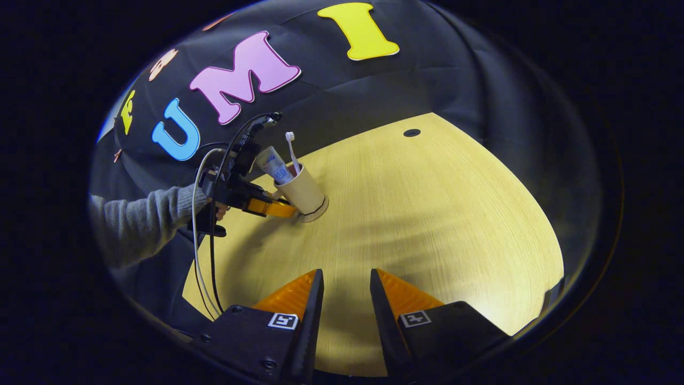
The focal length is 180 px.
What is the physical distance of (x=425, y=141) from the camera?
1.298ft

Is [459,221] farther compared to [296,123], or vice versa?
[296,123]

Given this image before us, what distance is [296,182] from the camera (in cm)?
33.4

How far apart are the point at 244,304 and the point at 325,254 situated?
0.831 feet

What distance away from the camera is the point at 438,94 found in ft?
1.374

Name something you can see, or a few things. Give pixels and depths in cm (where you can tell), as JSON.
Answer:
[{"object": "grey sleeve", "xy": [144, 219]}, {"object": "toothpaste", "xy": [272, 165], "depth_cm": 30.7}, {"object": "round coaster", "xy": [316, 214], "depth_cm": 38.0}, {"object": "cup", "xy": [303, 190], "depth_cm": 34.9}, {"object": "wooden table", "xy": [427, 214], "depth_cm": 25.7}]

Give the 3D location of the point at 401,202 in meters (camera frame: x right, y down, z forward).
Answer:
(0.108, 0.011, 0.303)

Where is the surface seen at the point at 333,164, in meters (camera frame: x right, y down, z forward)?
(-0.028, -0.115, 0.520)

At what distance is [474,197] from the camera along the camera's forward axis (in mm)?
228

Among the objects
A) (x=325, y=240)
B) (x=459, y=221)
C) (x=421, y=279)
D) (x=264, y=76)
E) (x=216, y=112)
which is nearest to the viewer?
(x=421, y=279)

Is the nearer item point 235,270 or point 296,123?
point 235,270

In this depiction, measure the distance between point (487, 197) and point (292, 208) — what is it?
384 mm

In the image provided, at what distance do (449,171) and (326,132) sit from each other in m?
0.447

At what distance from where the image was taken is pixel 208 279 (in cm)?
40.3

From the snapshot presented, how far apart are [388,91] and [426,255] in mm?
533

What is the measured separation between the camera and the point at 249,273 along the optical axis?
1.115 ft

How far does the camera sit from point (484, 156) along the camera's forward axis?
266 mm

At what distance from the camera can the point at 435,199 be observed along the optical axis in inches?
10.57
